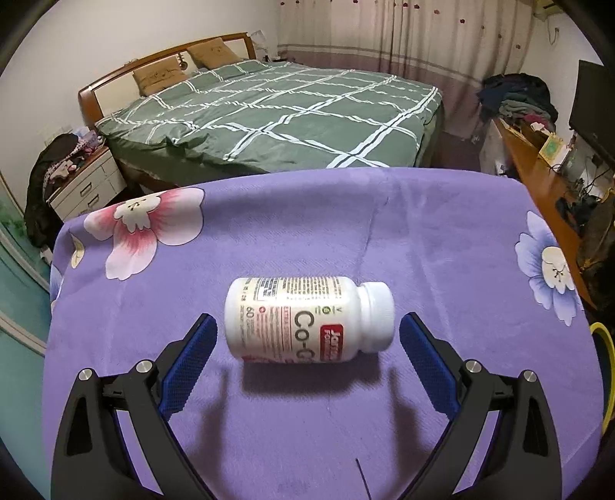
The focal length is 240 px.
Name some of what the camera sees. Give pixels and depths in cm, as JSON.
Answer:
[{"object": "white pill bottle", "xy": [304, 319], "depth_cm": 10.4}, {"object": "green checked bed", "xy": [277, 112], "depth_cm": 83.4}, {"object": "purple flowered tablecloth", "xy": [308, 231], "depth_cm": 19.2}]

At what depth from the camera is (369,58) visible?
6.310 feet

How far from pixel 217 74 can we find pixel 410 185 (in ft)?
6.902

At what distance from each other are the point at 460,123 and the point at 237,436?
9.512ft

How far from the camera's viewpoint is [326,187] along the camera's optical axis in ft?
0.646

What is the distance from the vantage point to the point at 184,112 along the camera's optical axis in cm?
101.2

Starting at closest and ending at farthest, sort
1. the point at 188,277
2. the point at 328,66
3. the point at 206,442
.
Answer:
the point at 206,442
the point at 188,277
the point at 328,66

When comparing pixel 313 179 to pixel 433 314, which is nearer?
pixel 433 314

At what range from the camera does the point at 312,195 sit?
0.196m

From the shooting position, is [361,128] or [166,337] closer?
[166,337]

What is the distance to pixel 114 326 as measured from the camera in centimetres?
14.1

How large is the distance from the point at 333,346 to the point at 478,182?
0.823ft

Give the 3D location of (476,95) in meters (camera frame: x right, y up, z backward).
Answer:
(1.767, 1.626, -1.540)

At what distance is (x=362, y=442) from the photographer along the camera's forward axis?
100 mm

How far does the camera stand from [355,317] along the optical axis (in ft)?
0.344

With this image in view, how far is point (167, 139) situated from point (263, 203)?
0.902 metres

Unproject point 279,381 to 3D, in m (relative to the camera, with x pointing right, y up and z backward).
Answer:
(-0.015, -0.076, -0.125)

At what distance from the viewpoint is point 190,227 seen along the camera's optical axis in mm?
195
